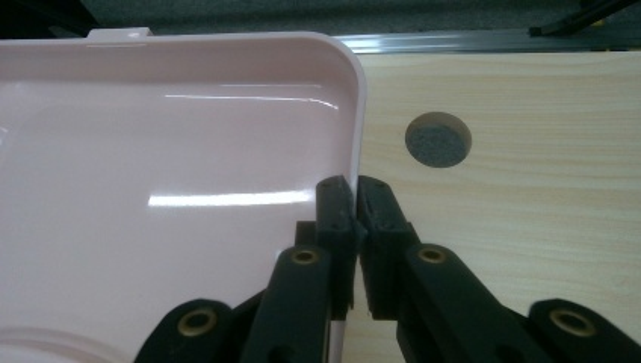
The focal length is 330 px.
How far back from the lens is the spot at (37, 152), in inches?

8.0in.

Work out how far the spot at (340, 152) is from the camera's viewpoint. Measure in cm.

16.7cm.

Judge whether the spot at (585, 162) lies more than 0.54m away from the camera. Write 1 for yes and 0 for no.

0

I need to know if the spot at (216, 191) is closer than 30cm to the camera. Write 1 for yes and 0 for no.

1

